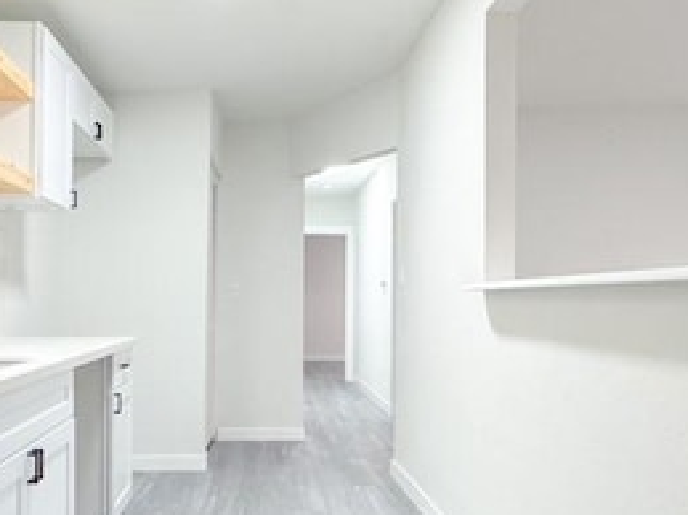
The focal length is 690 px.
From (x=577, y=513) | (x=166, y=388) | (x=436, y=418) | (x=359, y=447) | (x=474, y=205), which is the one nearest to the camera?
(x=577, y=513)

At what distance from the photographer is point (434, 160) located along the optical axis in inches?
133

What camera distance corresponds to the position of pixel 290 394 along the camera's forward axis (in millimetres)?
5153

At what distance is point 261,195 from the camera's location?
5.22 meters

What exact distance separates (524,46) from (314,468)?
109 inches

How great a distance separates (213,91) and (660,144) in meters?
3.41

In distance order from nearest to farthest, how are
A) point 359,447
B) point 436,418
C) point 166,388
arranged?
point 436,418 < point 166,388 < point 359,447

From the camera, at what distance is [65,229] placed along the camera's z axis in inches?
162

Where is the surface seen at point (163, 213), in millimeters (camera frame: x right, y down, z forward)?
(-1141, -259, 4177)

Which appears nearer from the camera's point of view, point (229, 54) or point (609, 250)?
point (229, 54)

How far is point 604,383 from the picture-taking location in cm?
177

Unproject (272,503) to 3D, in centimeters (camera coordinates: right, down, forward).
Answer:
(-39, 129, 349)

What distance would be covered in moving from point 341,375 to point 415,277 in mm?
5807

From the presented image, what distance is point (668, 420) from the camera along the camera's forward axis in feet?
4.92

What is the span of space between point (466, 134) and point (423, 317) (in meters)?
1.08

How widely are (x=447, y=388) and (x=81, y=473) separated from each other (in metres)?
1.62

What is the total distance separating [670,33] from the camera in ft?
12.6

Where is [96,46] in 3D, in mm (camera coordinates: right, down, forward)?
(-1307, -1090, 3531)

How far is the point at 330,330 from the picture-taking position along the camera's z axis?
10.6m

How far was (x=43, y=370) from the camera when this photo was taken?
184 centimetres

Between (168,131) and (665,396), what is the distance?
11.3 feet

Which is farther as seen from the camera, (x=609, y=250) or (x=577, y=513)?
(x=609, y=250)

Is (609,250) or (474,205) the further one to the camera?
(609,250)
